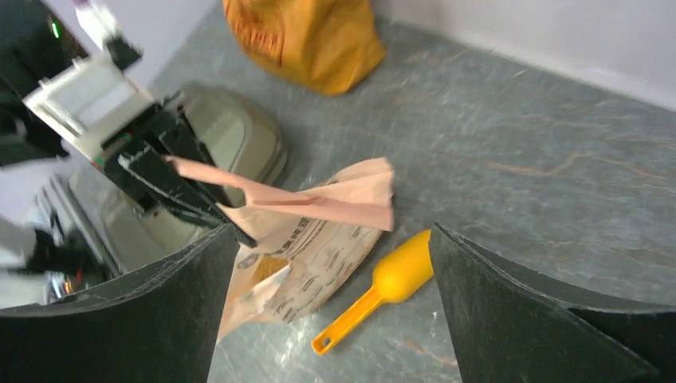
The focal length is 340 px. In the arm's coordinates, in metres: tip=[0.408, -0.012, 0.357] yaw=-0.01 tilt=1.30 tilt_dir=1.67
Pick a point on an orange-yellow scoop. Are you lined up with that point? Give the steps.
Orange-yellow scoop: at (402, 273)
Going straight down, the gripper lands at: (425, 301)
Gap right in the picture ≈ -0.021 m
Gap up in the picture ≈ 0.032 m
Picture right, in the arm's axes = (cos(yaw), sin(yaw)) = (cos(-0.01), sin(-0.01)) = (1.000, -0.010)
Picture up, in the arm's axes = (-sin(yaw), cos(yaw)) = (0.010, 1.000)
Move = gap right · picture right + gap up · picture up = -0.021 · (1.000, -0.010) + 0.032 · (0.010, 1.000) = (-0.021, 0.032) m
New position = tip + move = (0.408, -0.012) + (-0.021, 0.032) = (0.387, 0.020) m
Length of the move = √((-0.021)² + 0.032²) = 0.038 m
Lined up (within 0.02 m)? 0.038 ≥ 0.02, so no
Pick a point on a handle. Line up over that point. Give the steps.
Handle: at (369, 302)
Going straight down, the gripper lands at: (425, 301)
Gap right in the picture ≈ -0.072 m
Gap up in the picture ≈ -0.001 m
Picture right, in the arm's axes = (cos(yaw), sin(yaw)) = (cos(-0.01), sin(-0.01)) = (1.000, -0.010)
Picture up, in the arm's axes = (-sin(yaw), cos(yaw)) = (0.010, 1.000)
Move = gap right · picture right + gap up · picture up = -0.072 · (1.000, -0.010) + (-0.001) · (0.010, 1.000) = (-0.072, 0.000) m
New position = tip + move = (0.408, -0.012) + (-0.072, 0.000) = (0.336, -0.012) m
Length of the move = √((-0.072)² + 0.000²) = 0.072 m
Already lined up (within 0.02 m)? 0.072 ≥ 0.02, so no
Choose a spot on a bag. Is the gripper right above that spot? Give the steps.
Bag: at (308, 39)
Going straight down, the gripper lands at: (425, 301)
Gap right in the picture ≈ -0.120 m
Gap up in the picture ≈ 0.373 m
Picture right, in the arm's axes = (cos(yaw), sin(yaw)) = (cos(-0.01), sin(-0.01)) = (1.000, -0.010)
Picture up, in the arm's axes = (-sin(yaw), cos(yaw)) = (0.010, 1.000)
Move = gap right · picture right + gap up · picture up = -0.120 · (1.000, -0.010) + 0.373 · (0.010, 1.000) = (-0.116, 0.374) m
New position = tip + move = (0.408, -0.012) + (-0.116, 0.374) = (0.292, 0.362) m
Length of the move = √((-0.116)² + 0.374²) = 0.392 m
Lined up (within 0.02 m)? 0.392 ≥ 0.02, so no
